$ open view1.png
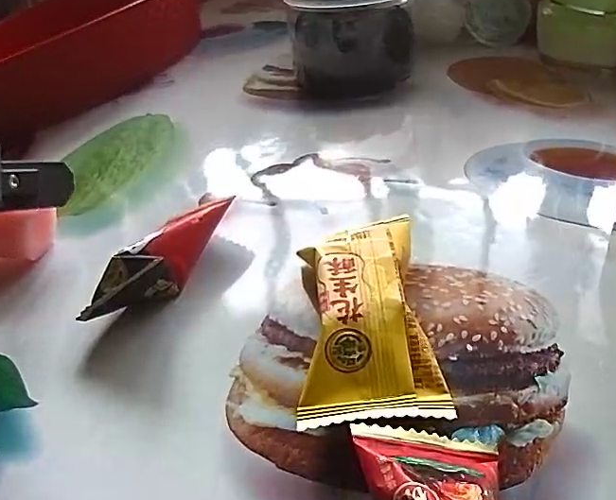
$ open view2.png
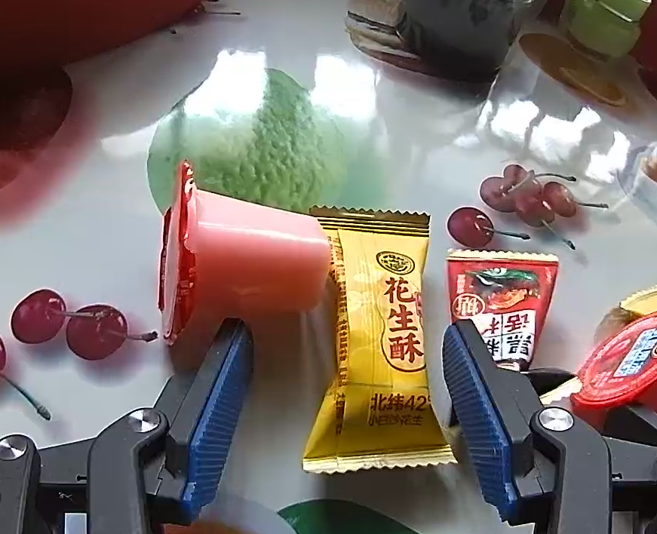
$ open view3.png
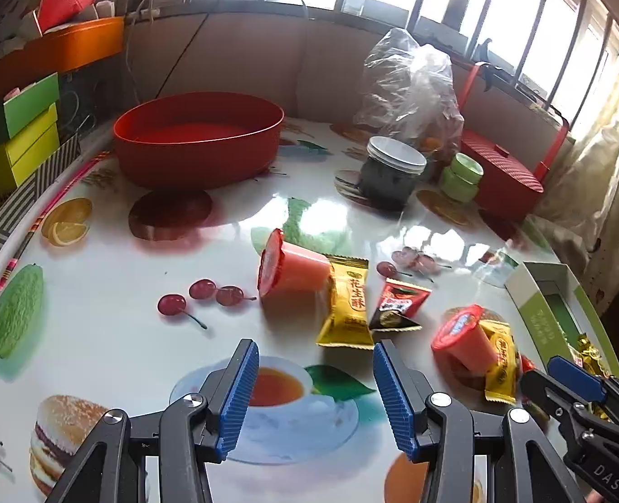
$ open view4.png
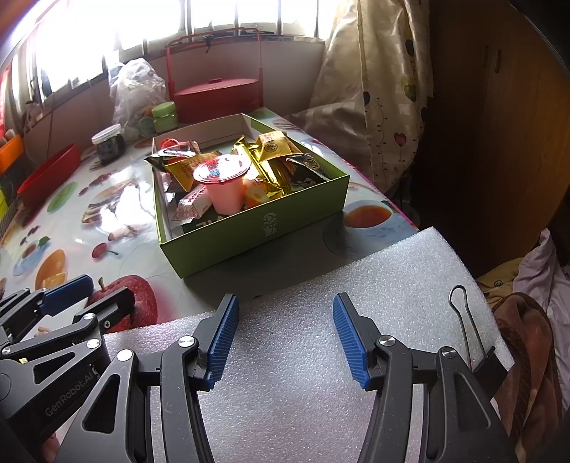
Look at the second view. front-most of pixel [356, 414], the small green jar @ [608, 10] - Pixel [356, 414]
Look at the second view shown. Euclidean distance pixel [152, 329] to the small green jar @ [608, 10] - 31.8 centimetres
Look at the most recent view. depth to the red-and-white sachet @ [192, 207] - 16.5 centimetres
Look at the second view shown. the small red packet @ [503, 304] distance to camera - 13.5 centimetres
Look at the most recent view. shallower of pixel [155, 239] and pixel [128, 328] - Pixel [128, 328]
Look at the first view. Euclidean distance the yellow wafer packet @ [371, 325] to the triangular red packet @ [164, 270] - 7.5 centimetres
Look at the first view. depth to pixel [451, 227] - 20.2 centimetres
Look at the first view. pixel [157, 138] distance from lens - 29.7 centimetres
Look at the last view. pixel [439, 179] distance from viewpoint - 61.0 centimetres
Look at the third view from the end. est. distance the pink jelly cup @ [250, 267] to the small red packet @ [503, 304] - 7.7 centimetres
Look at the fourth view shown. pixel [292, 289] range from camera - 13.5 centimetres
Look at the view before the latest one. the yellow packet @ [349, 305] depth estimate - 17.7 centimetres
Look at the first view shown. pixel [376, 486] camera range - 10.9 centimetres
